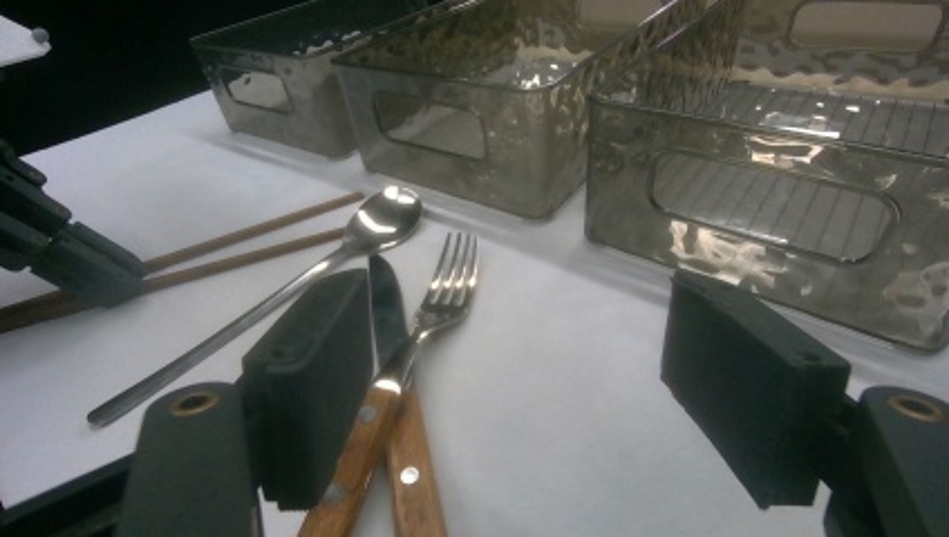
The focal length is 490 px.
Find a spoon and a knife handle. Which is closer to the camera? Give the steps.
Spoon: pixel (383, 222), depth ≈ 28.1 cm
Knife handle: pixel (417, 509), depth ≈ 14.5 cm
Depths: 14.5 < 28.1
Closer: knife handle
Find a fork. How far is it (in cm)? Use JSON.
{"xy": [444, 309], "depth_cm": 22.6}
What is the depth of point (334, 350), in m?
0.077
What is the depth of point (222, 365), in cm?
21.6
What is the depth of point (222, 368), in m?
0.216
